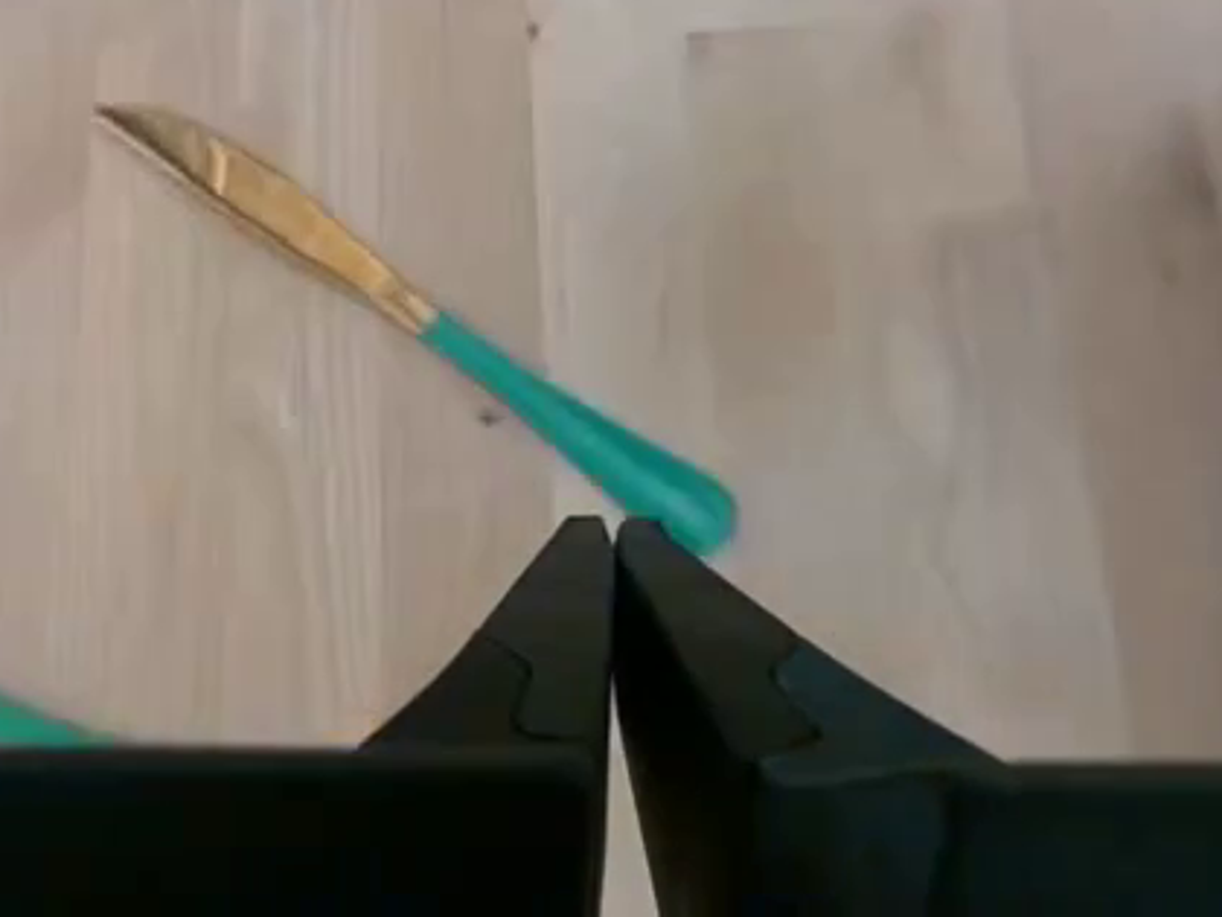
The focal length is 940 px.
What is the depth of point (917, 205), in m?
0.27
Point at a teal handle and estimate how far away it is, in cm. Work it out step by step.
Position in the image: (667, 493)
Endpoints: (429, 345), (731, 532)
Apparent size = sqrt((731 - 429)^2 + (532 - 345)^2) = 355 px
Physical size ≈ 10.0 cm
Depth = focal length * physical size / apparent size = 940 * 10.0 / 355 = 26.5 cm
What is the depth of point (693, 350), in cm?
26.6
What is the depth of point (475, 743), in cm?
5.9
